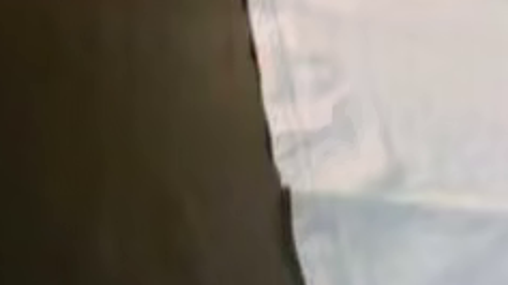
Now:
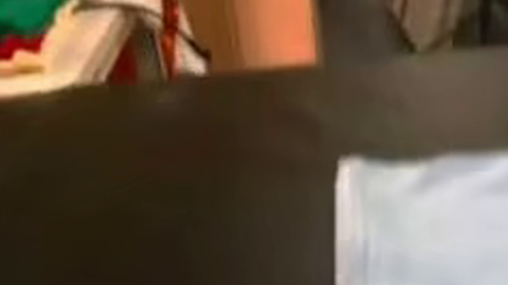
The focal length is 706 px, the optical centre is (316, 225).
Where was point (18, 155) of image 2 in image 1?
out of view
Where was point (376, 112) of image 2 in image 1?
out of view
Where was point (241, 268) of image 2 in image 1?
[15, 81]
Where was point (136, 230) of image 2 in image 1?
out of view
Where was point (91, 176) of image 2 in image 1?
out of view
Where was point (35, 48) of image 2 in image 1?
out of view
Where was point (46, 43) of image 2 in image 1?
out of view
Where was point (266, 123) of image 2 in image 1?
out of view
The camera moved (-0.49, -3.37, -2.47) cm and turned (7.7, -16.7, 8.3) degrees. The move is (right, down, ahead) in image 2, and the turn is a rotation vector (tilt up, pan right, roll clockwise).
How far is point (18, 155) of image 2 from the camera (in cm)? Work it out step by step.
Match in image 1: out of view, so can't triangulate
Depth: about 56.5 cm
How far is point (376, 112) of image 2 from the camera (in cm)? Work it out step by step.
Match in image 1: out of view, so can't triangulate
Depth: about 56.9 cm
